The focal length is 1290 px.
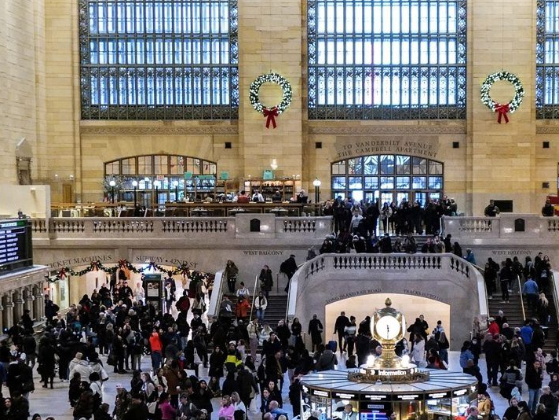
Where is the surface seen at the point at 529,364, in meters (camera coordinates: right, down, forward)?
(4.58, 2.82, 23.32)

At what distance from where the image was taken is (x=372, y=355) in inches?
1027

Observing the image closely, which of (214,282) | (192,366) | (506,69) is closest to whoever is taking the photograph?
(192,366)

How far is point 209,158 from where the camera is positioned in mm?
49511

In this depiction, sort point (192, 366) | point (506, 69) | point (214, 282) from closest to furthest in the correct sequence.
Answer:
1. point (192, 366)
2. point (214, 282)
3. point (506, 69)

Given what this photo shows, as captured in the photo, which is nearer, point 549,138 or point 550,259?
point 550,259

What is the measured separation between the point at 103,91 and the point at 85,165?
2915 millimetres

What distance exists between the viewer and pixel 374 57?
4989cm

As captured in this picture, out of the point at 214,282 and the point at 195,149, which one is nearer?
the point at 214,282

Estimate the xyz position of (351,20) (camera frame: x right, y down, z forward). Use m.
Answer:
(2.77, -7.22, 50.01)

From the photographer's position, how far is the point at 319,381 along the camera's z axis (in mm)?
22612

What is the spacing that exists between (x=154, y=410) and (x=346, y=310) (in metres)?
17.6

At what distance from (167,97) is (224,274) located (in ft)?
47.9

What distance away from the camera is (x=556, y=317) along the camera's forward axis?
33.2 metres

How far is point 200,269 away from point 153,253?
153 cm

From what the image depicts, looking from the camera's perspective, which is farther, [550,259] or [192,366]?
[550,259]

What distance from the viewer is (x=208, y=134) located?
49.6m

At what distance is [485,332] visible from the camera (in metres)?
29.2

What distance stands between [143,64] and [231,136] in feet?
14.5

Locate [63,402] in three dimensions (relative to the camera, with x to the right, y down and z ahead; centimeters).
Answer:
(-438, 388, 2587)

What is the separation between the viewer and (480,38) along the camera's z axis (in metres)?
48.4

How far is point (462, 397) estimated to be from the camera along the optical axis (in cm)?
2162

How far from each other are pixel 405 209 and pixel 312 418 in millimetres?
21684
